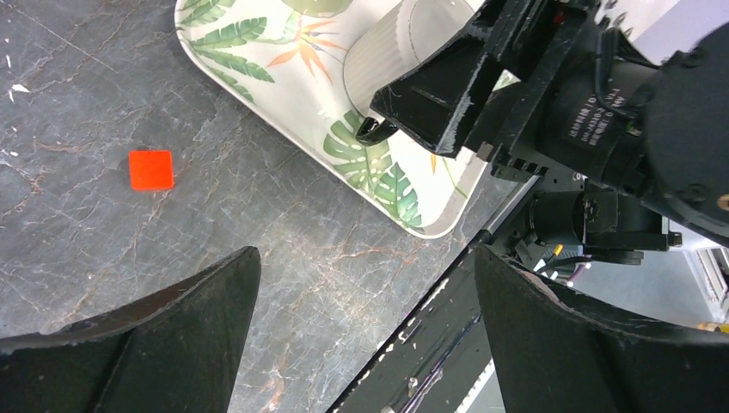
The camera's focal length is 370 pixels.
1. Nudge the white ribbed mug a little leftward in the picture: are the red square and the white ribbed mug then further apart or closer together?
closer together
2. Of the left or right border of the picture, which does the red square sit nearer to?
left
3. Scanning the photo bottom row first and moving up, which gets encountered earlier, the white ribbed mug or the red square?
the red square
